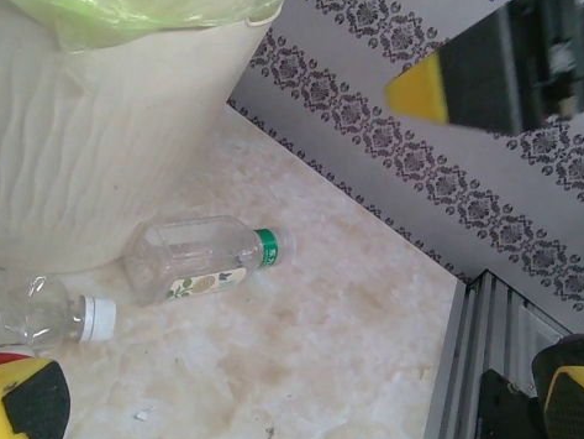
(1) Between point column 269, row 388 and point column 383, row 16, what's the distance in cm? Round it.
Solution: 50 centimetres
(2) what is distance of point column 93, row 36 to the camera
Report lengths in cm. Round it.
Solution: 24 centimetres
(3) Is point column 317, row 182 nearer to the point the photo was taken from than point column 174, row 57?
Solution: nope
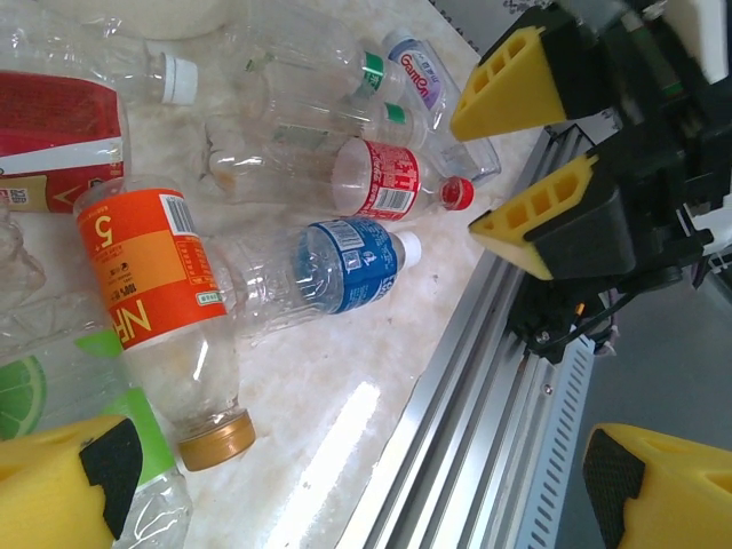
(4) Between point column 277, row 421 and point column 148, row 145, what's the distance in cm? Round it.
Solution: 21 centimetres
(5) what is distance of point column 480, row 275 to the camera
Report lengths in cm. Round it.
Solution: 45 centimetres
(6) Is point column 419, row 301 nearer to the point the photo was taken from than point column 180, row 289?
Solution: nope
